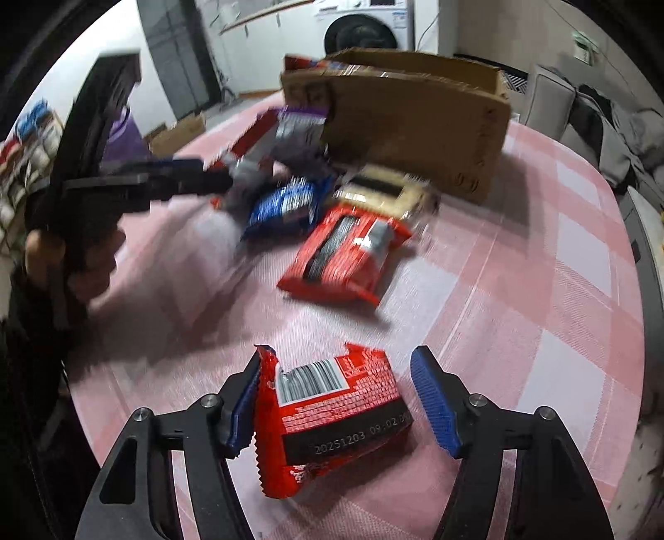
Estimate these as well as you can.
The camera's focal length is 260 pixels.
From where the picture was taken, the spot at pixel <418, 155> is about 20.7 centimeters away.
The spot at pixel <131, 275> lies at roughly 22.1 centimeters from the camera.
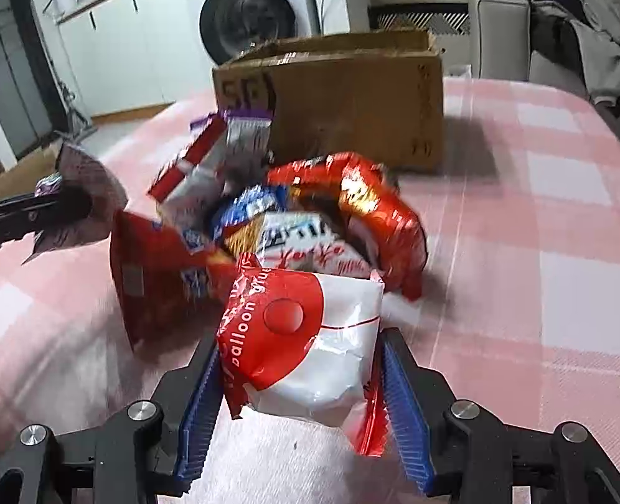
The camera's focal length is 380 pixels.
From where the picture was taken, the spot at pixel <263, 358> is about 9.6 centimeters away.
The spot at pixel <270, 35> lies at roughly 177.6 centimeters from the camera.
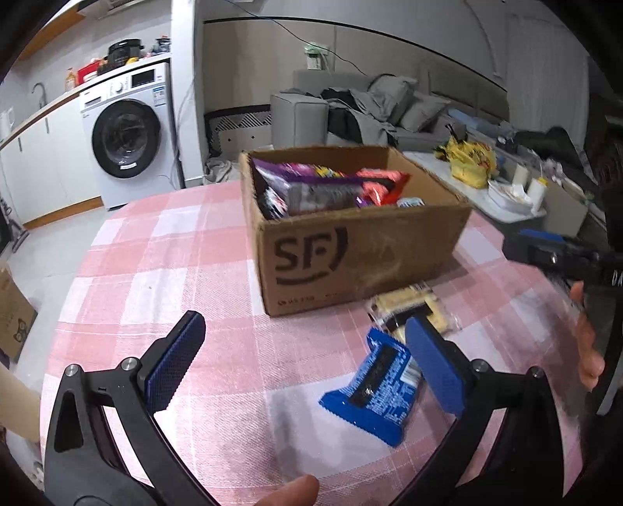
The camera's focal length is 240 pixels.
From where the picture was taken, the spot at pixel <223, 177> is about 181.5 centimeters away.
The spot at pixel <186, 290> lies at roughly 30.1 centimeters from the camera.
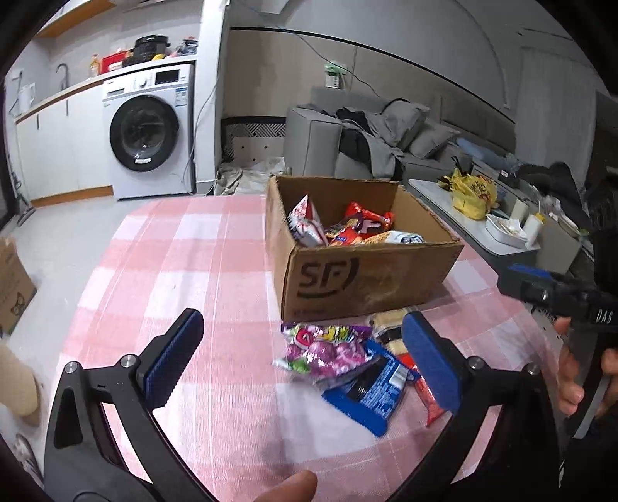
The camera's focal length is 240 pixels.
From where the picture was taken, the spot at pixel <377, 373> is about 24.3 centimeters away.
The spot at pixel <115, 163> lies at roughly 137.5 centimeters from the camera.
